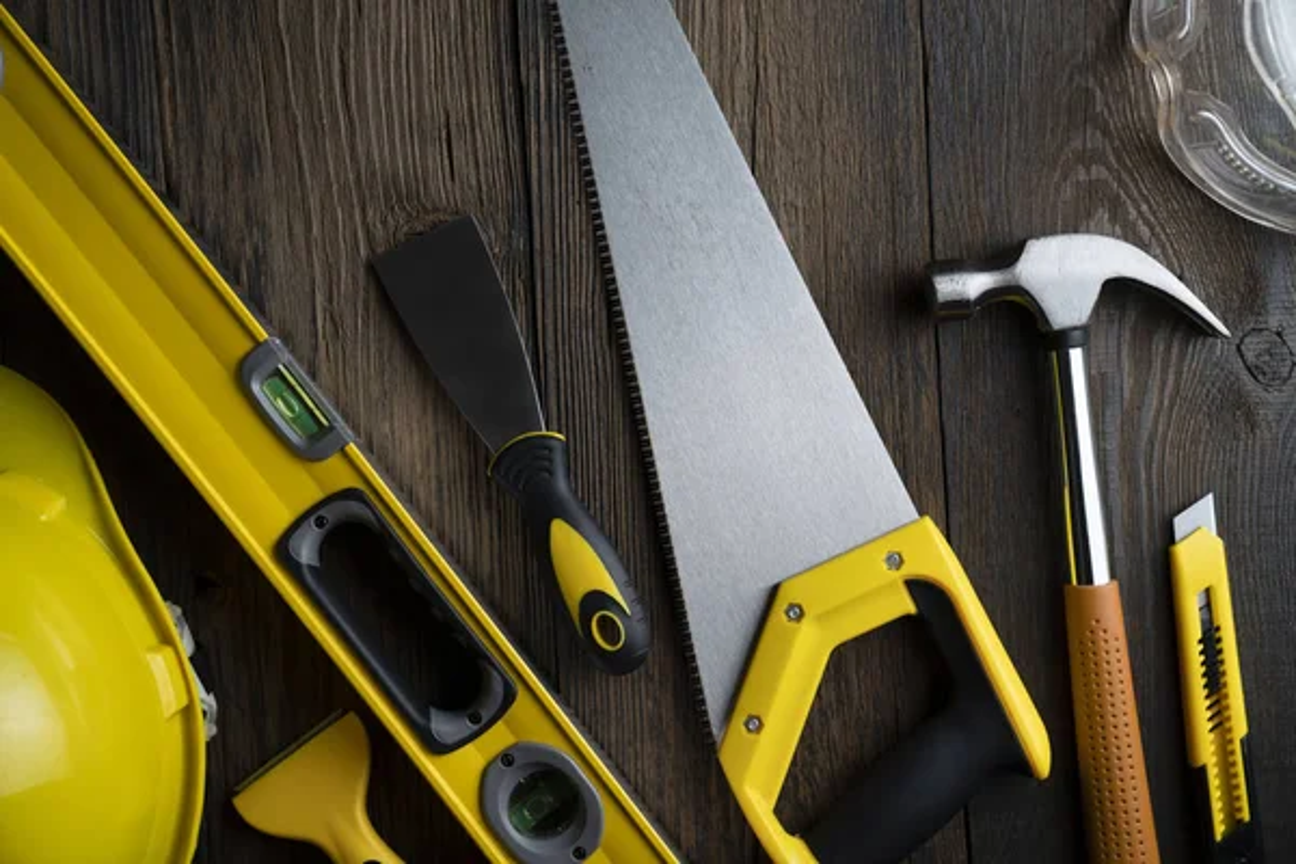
Query: Looking at this photo, what's the depth of the hammer steel shaft near (1081, 469)?
A. 848 mm
B. 1297 mm
C. 363 mm
D. 555 mm
Result: A
Query: Looking at this photo, what's the depth of the hammer head?
A. 396 mm
B. 842 mm
Result: B
Query: Looking at this photo, what's the depth of the black rubber grip on handle near (389, 621)?
A. 264 mm
B. 482 mm
C. 878 mm
Result: C
Query: Looking at this photo, what's the depth of the spot at pixel (456, 471)?
A. 873 mm
B. 185 mm
C. 402 mm
Result: A
Query: Looking at this photo, what's the depth of the spot at pixel (757, 234)?
A. 862 mm
B. 482 mm
C. 1542 mm
D. 270 mm
Result: A
Query: Looking at this photo, what's the depth of the tool on wooden background near (513, 428)?
A. 860 mm
B. 1856 mm
Result: A
Query: What's the straight distance from the hammer head near (1061, 281) over to the black rubber grip on handle near (389, 621)?
A. 333 mm
B. 166 mm
Result: A
